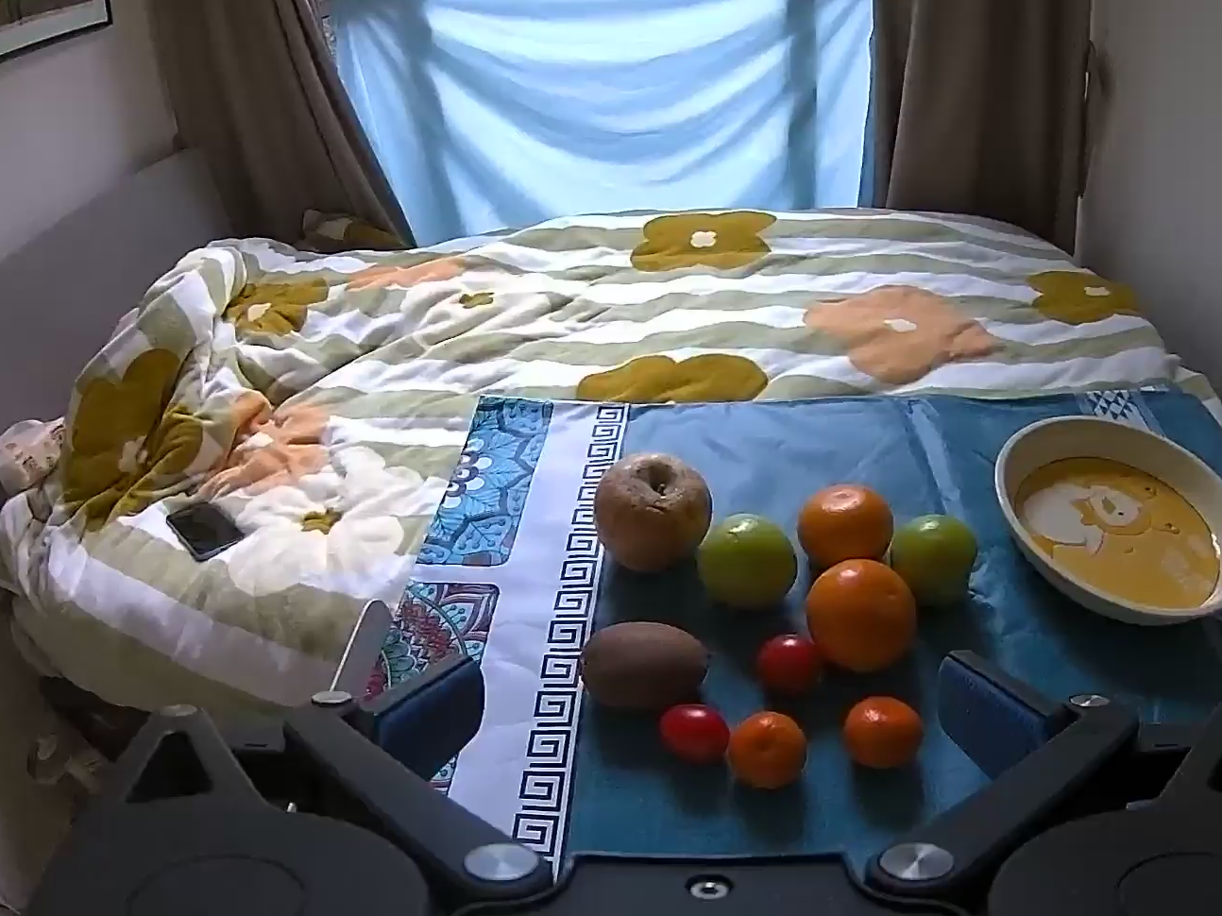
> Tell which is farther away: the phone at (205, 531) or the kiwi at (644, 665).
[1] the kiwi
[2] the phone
[2] the phone
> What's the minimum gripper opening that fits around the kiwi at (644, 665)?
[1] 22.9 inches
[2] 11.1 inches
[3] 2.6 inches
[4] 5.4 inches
[3] 2.6 inches
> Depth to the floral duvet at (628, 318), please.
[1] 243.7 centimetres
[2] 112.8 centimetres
[2] 112.8 centimetres
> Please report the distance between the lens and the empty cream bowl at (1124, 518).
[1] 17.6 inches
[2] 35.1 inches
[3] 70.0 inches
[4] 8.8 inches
[1] 17.6 inches
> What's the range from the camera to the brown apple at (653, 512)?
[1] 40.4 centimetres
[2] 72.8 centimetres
[1] 40.4 centimetres
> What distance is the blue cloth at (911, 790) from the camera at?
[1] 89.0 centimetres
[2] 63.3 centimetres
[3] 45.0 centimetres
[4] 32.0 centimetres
[4] 32.0 centimetres
